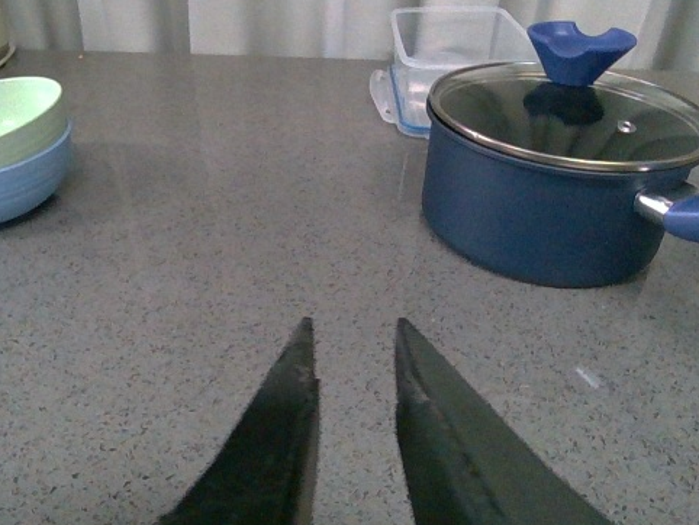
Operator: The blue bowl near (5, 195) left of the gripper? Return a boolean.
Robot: true
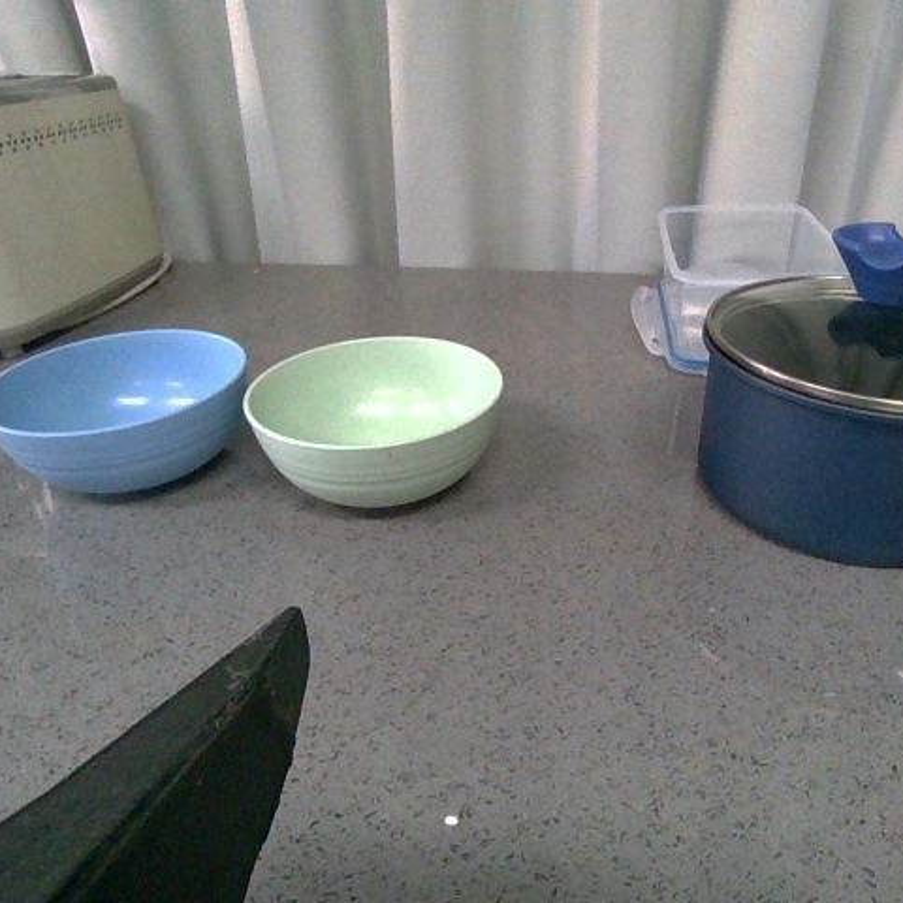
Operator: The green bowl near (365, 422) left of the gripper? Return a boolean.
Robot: true
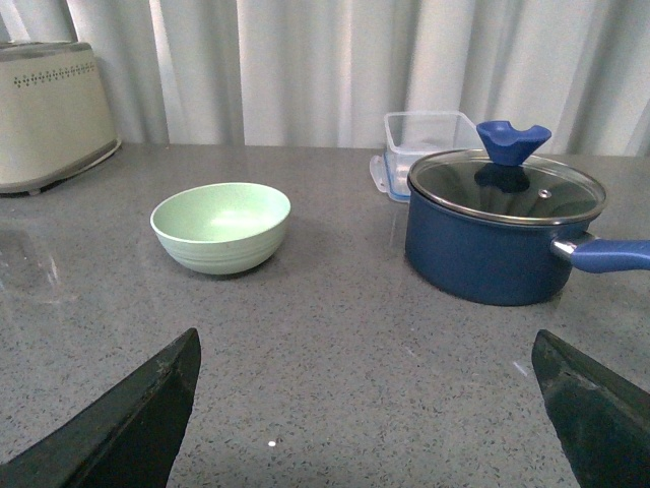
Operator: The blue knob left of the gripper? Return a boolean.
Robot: false
